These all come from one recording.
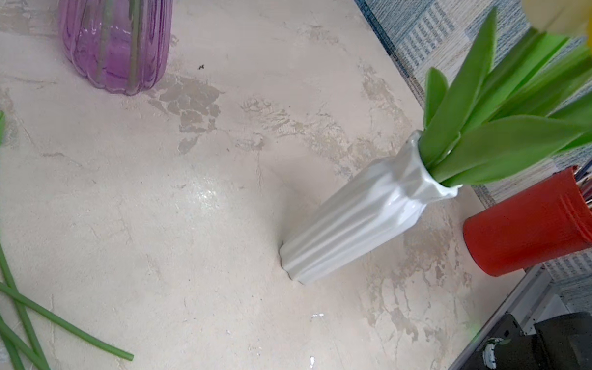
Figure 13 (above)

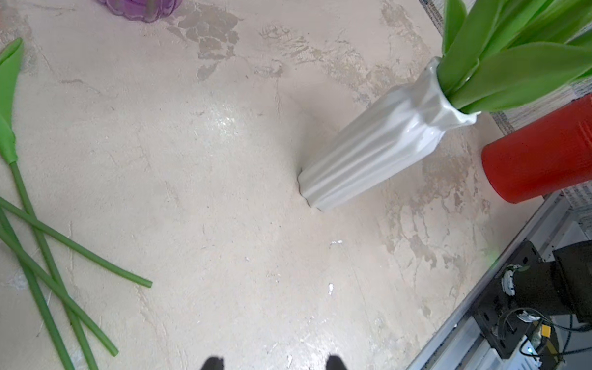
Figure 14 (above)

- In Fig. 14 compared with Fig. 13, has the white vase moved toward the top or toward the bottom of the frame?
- Toward the top.
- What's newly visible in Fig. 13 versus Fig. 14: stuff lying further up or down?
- Up.
